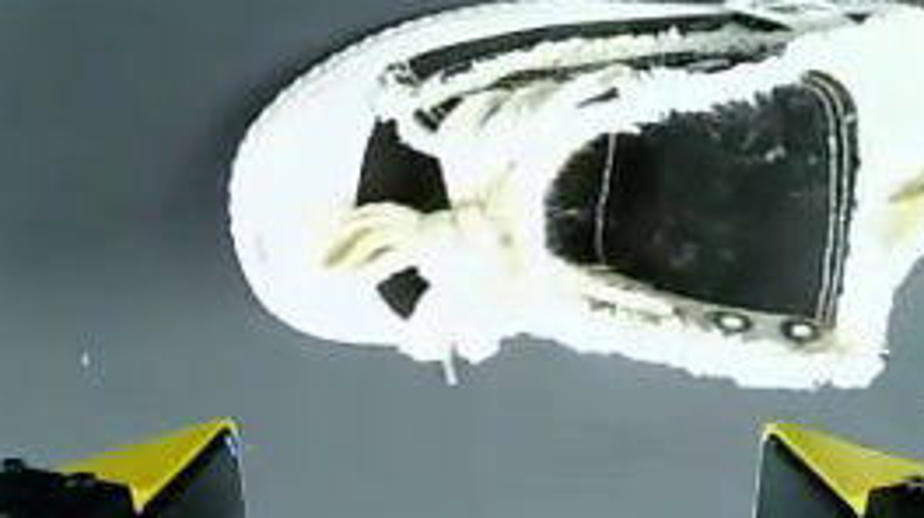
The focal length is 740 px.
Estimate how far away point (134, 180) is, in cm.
24.4
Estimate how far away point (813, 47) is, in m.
0.156
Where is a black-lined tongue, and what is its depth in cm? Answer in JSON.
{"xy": [719, 208], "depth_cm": 16.7}
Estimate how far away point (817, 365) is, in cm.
16.0
